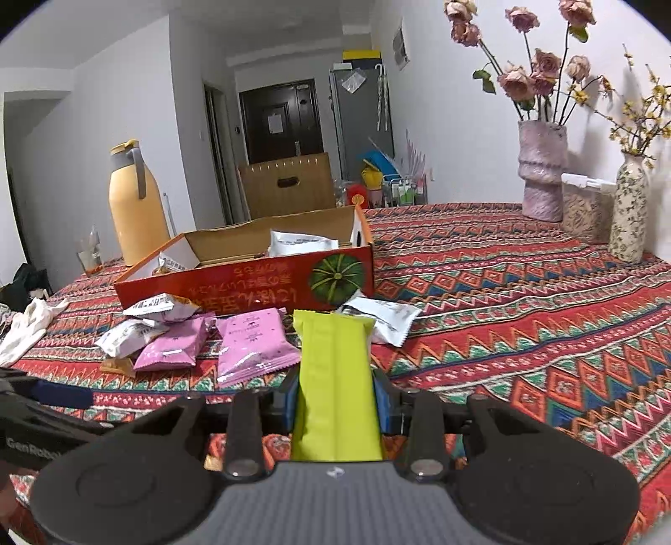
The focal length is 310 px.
Query: Depth reading at the spot at pixel (x=180, y=434) in meters? Answer in a sentence.
Result: It's about 0.07 m away.
Query: If you stretched a string from the spot at pixel (x=303, y=173) straight to the spot at pixel (x=381, y=94), how long would it be in meters? Answer in a sentence.
Result: My estimate is 2.10 m.
Query: the spot at pixel (x=319, y=391) vs the spot at pixel (x=303, y=173), which is further away
Answer in a sentence.
Result: The spot at pixel (x=303, y=173) is more distant.
Query: What is the depth value of the spot at pixel (x=381, y=94) in meters? Tell me briefly.
Result: 2.59 m, roughly.
Query: the depth at the spot at pixel (x=253, y=168) in meters? Tell me briefly.
Result: 1.20 m, roughly.
Query: Depth estimate for the spot at pixel (x=302, y=81), please. (in meters) Tell me briefly.
Result: Depth: 3.92 m.
Query: In this picture, how far from the camera is the spot at pixel (x=511, y=240) in meters? Tell me briefly.
Result: 0.49 m from the camera.
